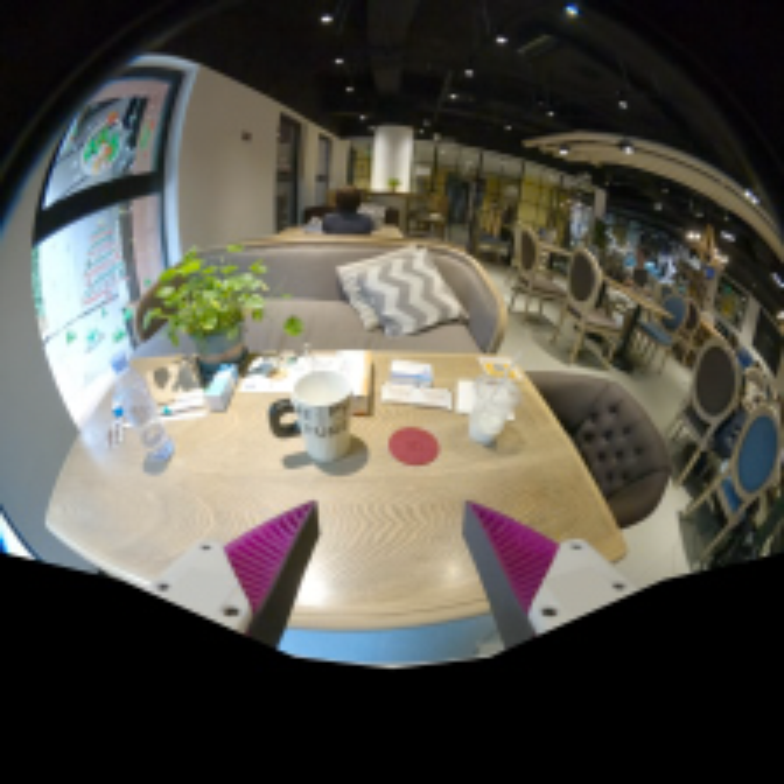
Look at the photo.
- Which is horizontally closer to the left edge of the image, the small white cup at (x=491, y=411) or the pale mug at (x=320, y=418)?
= the pale mug
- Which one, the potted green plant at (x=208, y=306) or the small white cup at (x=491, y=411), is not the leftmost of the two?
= the small white cup
